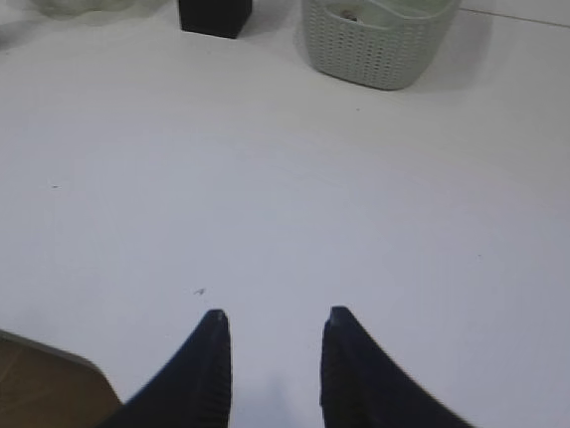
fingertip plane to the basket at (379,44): 0.404 metres
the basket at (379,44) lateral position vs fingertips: Right 0.111 metres
